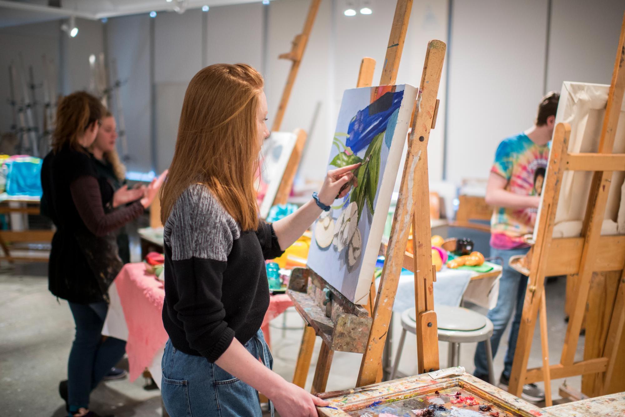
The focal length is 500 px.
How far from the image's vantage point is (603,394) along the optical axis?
218 centimetres

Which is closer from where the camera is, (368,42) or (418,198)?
(418,198)

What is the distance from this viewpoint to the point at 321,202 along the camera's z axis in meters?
1.39

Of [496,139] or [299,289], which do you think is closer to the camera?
[299,289]

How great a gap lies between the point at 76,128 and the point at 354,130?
126 cm

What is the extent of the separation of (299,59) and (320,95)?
1897 millimetres

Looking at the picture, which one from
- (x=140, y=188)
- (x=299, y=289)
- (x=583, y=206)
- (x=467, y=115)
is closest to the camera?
(x=299, y=289)

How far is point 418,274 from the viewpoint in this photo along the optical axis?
134 centimetres

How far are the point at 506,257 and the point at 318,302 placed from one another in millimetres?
1412

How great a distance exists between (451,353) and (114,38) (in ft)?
23.7

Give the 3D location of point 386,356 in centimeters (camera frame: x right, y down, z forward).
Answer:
(40, 80, 270)

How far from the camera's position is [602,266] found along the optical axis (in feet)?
6.76

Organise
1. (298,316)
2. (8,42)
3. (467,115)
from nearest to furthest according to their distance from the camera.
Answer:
(298,316) < (467,115) < (8,42)

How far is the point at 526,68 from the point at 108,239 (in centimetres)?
371

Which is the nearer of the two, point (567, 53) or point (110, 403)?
point (110, 403)

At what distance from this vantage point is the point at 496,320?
2.52m

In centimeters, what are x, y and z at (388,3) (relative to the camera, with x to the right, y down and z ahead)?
(72, -195, 475)

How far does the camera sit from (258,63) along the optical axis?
18.9ft

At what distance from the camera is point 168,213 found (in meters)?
1.04

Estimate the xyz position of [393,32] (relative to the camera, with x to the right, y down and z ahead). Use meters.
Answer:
(0.24, -0.52, 1.48)

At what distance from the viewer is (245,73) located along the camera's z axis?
42.3 inches

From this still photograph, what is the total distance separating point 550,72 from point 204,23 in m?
4.16

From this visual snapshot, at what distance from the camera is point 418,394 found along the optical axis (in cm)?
121
